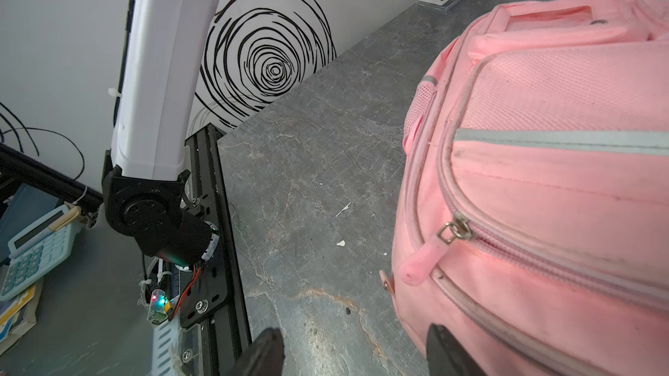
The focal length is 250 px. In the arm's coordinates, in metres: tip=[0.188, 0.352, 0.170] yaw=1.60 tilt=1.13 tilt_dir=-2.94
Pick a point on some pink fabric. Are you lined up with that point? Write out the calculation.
Pink fabric: pixel (567, 166)
Spot straight below the gripper: (415, 367)
Gap right in the image: about 0.099 m
Gap up in the image: about 0.058 m
Image right, in the arm's axes = (cos(yaw), sin(yaw)) = (cos(1.60), sin(1.60)) = (-0.029, 1.000)
Image up, in the arm's axes = (-sin(yaw), cos(yaw)) = (-1.000, -0.029)
Move = gap right * image right + gap up * image up = 0.099 * (-0.029, 1.000) + 0.058 * (-1.000, -0.029) = (-0.061, 0.097) m
Target = tip + move = (0.188, 0.352) + (-0.061, 0.097) = (0.127, 0.449) m
Length of the move = sqrt((-0.061)^2 + 0.097^2) = 0.115 m
Lined up (within 0.02 m)? 0.115 >= 0.02, so no
